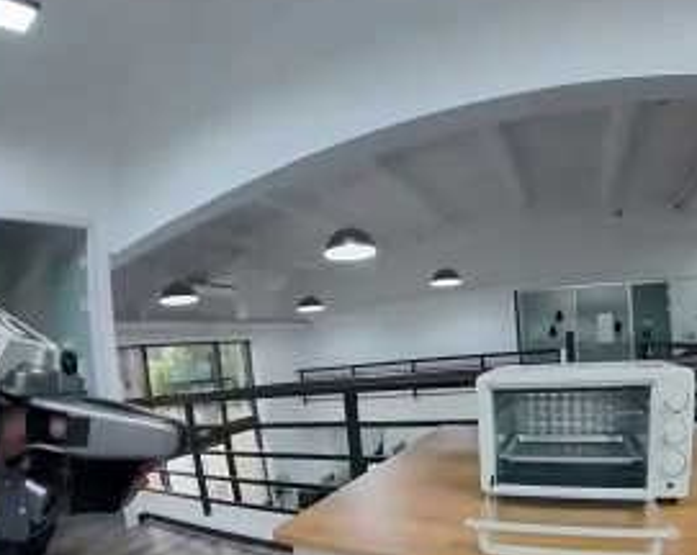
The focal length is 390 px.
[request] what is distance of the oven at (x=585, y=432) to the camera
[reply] 0.80 m.
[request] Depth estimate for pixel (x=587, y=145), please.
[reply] 4.35 m.
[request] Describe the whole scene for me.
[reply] A white toaster oven sits on a wooden tabletop on an upper level, with dark metal railings behind it. Beyond the railings is a bright white interior with dome pendant lamps, an arched ceiling edge and windows. Part of a grey and black mechanical device shows at the left edge.
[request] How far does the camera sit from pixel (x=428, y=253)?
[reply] 6.83 m.
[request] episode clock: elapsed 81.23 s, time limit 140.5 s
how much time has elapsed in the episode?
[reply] 81.23 s have elapsed.
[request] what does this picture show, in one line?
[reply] A white countertop oven on a wooden table in a white, open-plan building with railings and hanging lamps.
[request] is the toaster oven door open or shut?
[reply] The oven door is open, folded down at the front.
